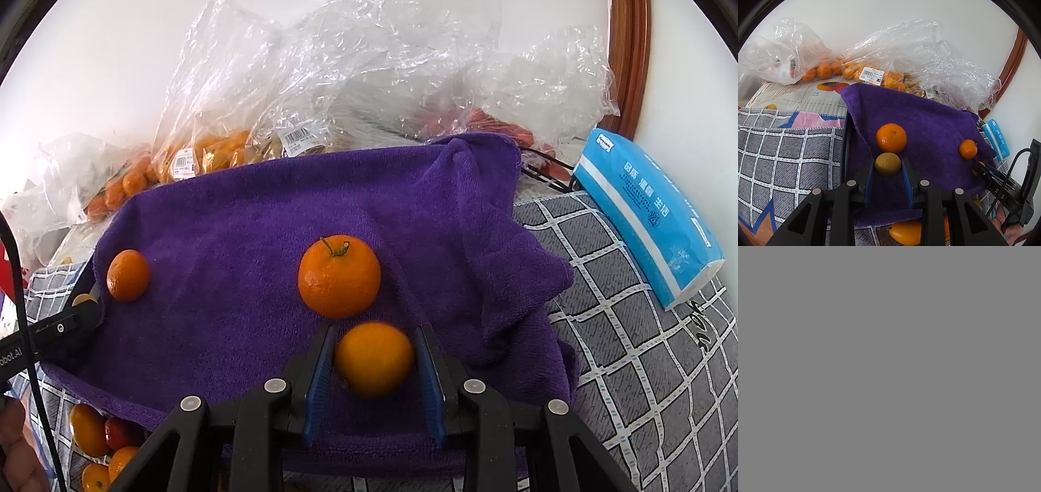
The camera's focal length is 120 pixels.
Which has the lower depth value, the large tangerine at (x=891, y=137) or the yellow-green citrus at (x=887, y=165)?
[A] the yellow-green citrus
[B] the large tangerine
A
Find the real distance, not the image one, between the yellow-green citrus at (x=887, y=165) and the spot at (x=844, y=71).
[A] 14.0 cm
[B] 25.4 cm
B
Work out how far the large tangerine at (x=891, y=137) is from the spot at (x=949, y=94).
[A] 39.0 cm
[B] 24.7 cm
B
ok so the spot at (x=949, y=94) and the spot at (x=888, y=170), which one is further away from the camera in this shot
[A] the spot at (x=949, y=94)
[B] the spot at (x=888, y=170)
A
